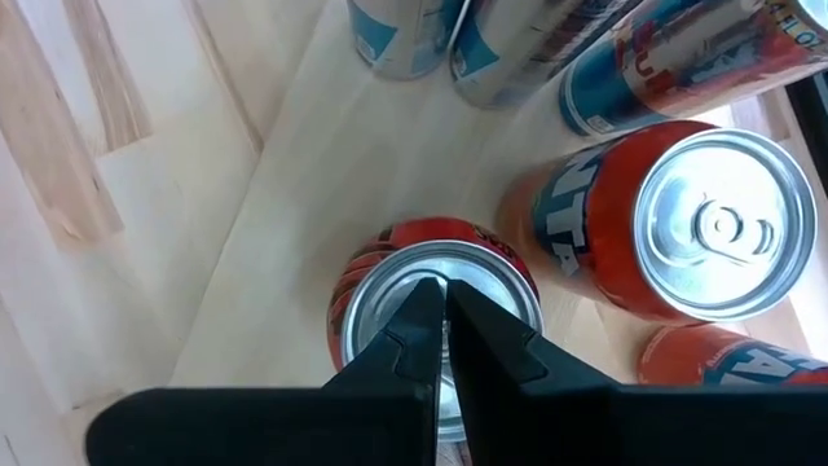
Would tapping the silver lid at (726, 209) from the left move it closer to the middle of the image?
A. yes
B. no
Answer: B
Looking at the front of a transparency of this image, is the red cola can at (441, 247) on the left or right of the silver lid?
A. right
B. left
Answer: B
